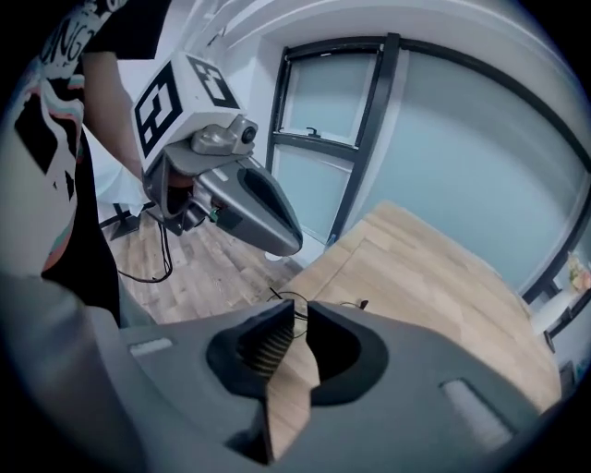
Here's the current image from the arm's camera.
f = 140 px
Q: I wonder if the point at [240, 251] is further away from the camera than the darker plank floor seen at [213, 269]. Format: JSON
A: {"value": true}
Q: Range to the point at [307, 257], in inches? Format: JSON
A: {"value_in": 49.0}
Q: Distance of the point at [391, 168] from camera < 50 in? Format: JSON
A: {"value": true}
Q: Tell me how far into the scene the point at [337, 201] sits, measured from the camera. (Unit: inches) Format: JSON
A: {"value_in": 44.8}
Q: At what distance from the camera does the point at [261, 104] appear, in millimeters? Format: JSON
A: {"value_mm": 980}
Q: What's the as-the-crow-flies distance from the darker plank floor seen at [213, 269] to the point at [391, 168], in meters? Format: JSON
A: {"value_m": 1.537}
